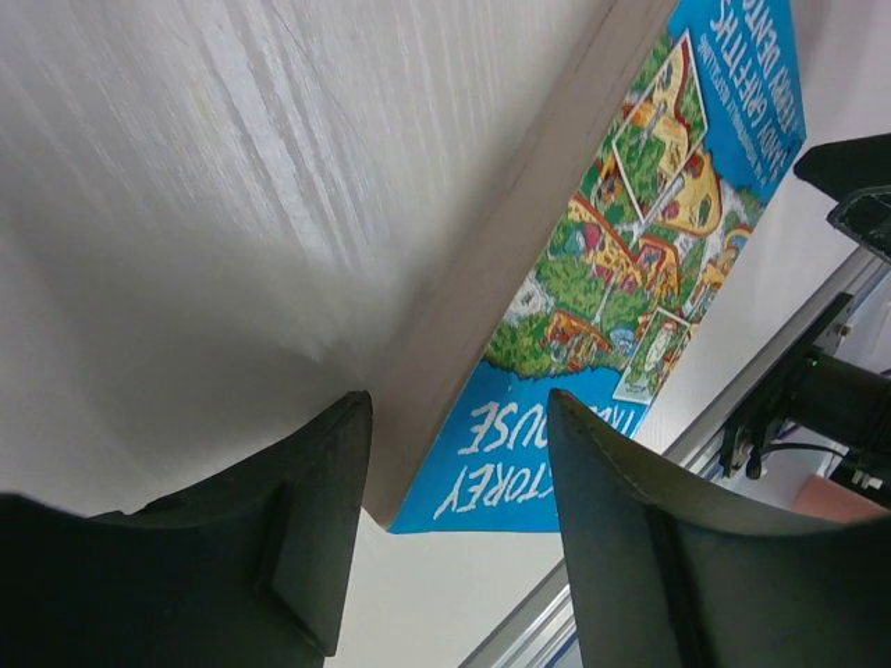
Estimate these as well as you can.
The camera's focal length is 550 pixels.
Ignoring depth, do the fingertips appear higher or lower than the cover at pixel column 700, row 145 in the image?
Lower
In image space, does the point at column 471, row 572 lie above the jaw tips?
No
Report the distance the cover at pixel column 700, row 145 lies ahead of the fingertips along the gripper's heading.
7.9 cm
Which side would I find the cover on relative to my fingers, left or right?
Right
